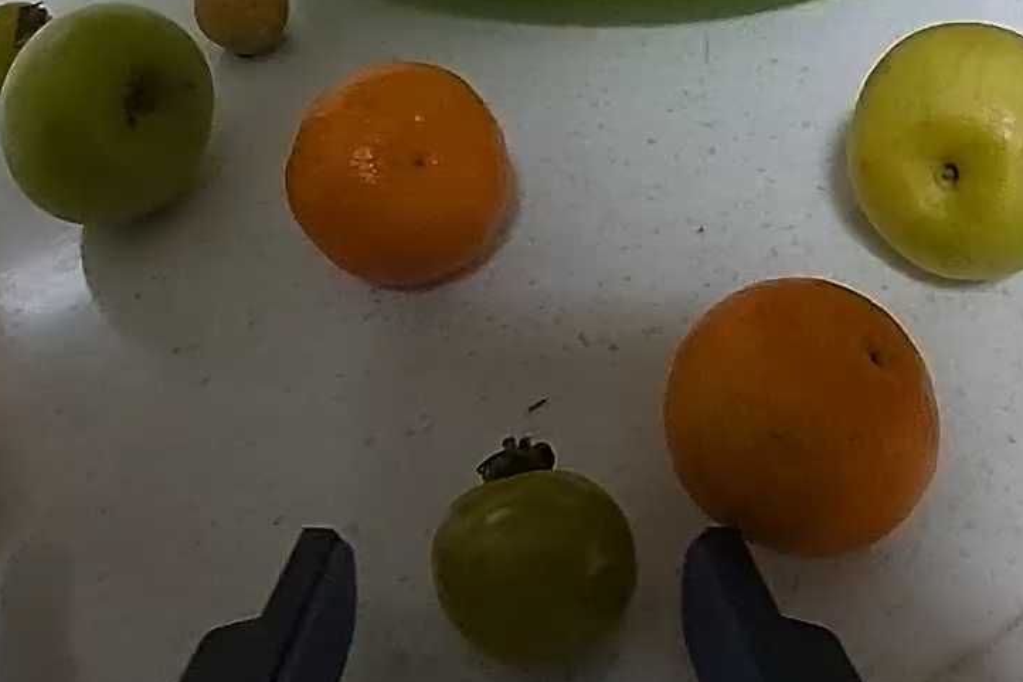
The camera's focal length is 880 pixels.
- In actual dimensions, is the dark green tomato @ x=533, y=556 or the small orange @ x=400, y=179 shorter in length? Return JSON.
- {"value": "dark green tomato"}
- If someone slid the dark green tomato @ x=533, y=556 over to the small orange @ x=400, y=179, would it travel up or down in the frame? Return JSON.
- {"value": "up"}
